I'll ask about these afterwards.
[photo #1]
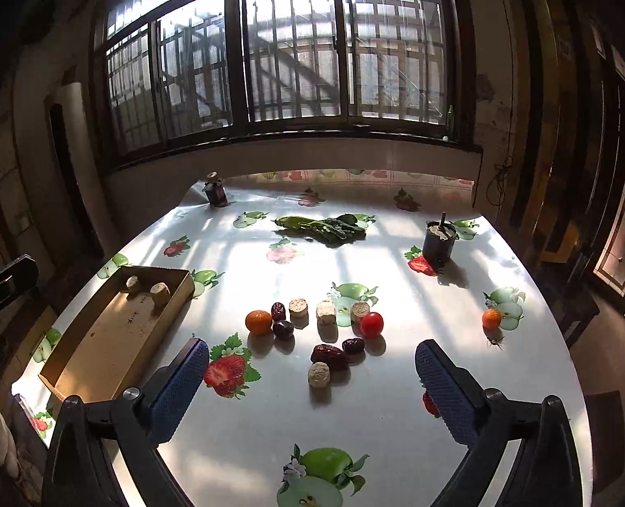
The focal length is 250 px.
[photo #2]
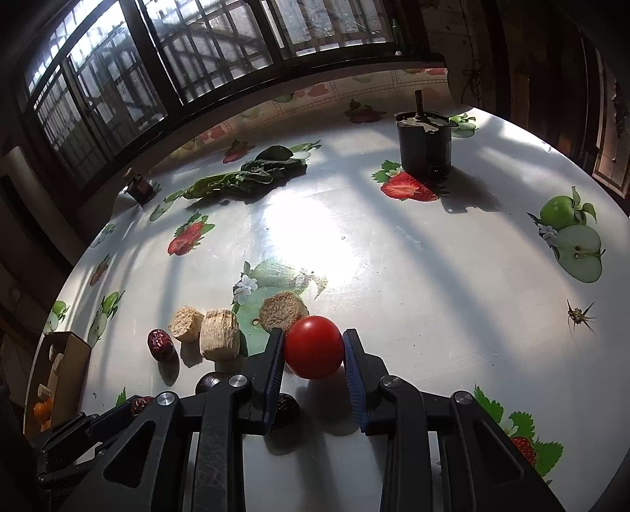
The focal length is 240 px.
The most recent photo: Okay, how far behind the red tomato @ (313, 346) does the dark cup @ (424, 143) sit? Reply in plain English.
The depth of the dark cup @ (424, 143) exceeds that of the red tomato @ (313, 346) by 8.4 cm.
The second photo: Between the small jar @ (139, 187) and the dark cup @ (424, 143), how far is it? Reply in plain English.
As the crow flies, the dark cup @ (424, 143) to the small jar @ (139, 187) is 61.3 cm.
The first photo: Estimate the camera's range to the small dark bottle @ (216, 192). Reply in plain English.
The small dark bottle @ (216, 192) is at a depth of 69.9 cm.
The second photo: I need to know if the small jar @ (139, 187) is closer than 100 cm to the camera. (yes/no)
yes
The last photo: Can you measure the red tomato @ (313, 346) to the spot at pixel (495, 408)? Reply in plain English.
Between the red tomato @ (313, 346) and the spot at pixel (495, 408), the distance is 10.3 cm.
